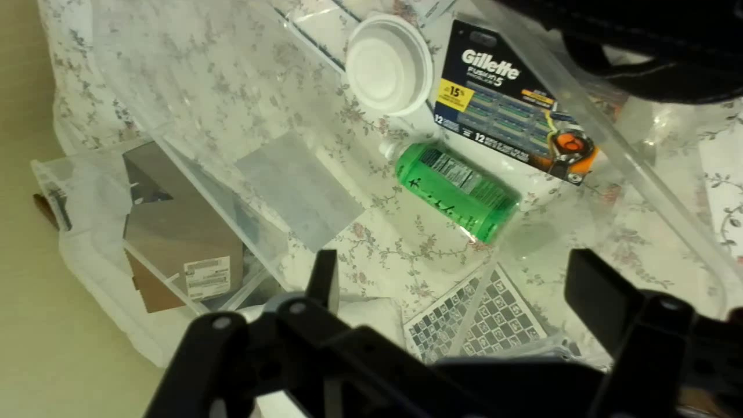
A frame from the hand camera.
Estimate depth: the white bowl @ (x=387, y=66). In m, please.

From the viewpoint of this photo, the white bowl @ (x=387, y=66) is 0.499 m away.

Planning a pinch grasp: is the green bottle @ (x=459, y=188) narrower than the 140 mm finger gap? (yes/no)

Yes

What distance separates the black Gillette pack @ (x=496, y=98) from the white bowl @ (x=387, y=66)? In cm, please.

The distance separating the black Gillette pack @ (x=496, y=98) and the white bowl @ (x=387, y=66) is roughly 13.3 cm.

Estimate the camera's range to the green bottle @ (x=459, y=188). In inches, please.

The green bottle @ (x=459, y=188) appears at a camera distance of 20.0 in.

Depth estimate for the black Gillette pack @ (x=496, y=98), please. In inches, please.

Seen from the camera, the black Gillette pack @ (x=496, y=98) lies at a depth of 17.7 in.

